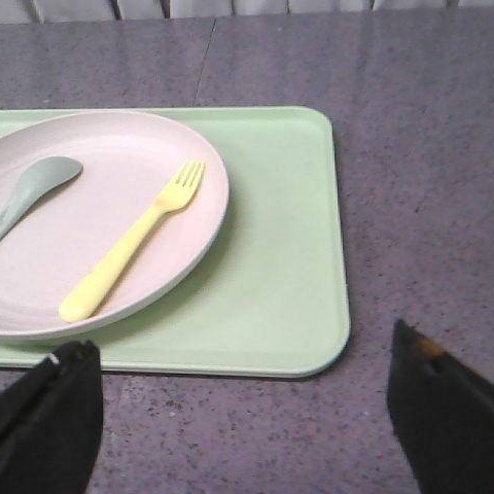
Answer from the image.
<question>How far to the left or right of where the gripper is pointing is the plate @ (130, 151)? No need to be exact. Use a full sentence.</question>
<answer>To be in line with the plate @ (130, 151), the fingertips should slide 4 in left.</answer>
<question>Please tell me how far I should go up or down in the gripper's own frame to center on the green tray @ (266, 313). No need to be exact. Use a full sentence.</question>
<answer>The up/down move of the end effector in its own frame that lines it up with the green tray @ (266, 313) is 3 in down.</answer>
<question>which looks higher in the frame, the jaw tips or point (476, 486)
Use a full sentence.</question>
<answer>The jaw tips are higher in the frame.</answer>
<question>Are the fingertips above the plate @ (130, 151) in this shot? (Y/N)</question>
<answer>N.</answer>
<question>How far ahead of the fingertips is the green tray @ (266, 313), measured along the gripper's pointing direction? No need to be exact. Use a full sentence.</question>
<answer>The along-axis distance from the fingertips to the green tray @ (266, 313) works out to 7 in.</answer>
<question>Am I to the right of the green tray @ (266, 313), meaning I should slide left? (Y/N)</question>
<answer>N</answer>
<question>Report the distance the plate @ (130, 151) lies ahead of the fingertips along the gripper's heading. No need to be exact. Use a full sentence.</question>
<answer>Along the gripper's pointing direction, the plate @ (130, 151) lies ahead of the fingertips by 13 in.</answer>
